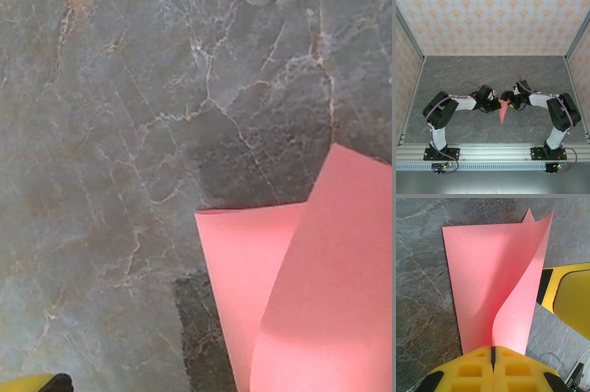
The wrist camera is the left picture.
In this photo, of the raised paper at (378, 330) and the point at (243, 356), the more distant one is the point at (243, 356).
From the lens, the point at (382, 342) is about 3.1 inches away.
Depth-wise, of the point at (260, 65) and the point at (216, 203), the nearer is the point at (260, 65).
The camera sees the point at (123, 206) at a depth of 6.3 inches.
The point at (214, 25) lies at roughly 4.3 inches from the camera.
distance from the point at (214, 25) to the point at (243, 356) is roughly 3.1 inches
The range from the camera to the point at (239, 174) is 4.5 inches.
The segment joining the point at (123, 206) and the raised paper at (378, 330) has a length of 3.9 inches.
